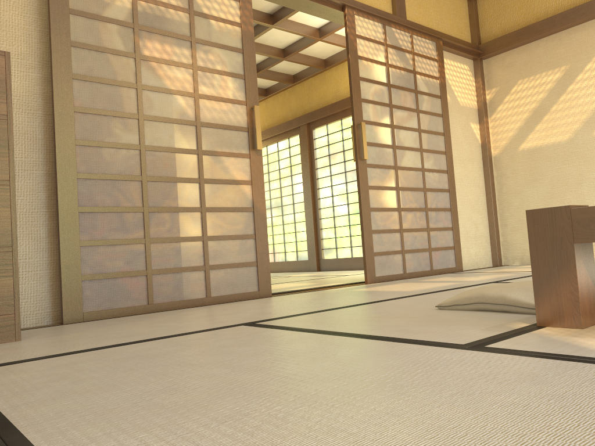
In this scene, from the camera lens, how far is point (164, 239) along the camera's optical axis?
301 centimetres

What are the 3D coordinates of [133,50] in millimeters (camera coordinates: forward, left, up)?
(3006, 954, 1008)

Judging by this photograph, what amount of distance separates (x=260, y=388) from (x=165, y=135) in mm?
2329

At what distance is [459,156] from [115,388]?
4697mm

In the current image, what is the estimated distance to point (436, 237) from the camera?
185 inches

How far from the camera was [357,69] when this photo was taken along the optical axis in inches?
166

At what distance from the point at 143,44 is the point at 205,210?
105 centimetres

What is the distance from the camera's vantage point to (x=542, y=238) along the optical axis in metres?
1.52

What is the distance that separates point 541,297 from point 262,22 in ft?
16.6

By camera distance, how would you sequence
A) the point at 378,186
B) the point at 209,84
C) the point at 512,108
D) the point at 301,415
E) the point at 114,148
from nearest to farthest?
the point at 301,415
the point at 114,148
the point at 209,84
the point at 378,186
the point at 512,108

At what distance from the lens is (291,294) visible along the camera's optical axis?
353 centimetres

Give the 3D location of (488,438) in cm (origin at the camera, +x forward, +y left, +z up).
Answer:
(69, -26, -29)

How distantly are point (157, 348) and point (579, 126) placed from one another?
4.63m

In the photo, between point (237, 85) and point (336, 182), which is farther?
point (336, 182)

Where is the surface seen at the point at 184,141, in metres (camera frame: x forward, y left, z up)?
(3.16, 0.69, 0.50)

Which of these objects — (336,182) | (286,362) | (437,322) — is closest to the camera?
(286,362)

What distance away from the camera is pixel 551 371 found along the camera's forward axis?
39.8 inches

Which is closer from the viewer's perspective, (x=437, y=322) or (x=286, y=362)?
(x=286, y=362)

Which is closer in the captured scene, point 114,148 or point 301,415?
point 301,415

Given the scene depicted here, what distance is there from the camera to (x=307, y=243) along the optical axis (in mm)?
7840

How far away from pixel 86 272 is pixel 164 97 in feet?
3.71

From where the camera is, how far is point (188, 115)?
3.19 meters

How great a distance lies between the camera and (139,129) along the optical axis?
2976 mm
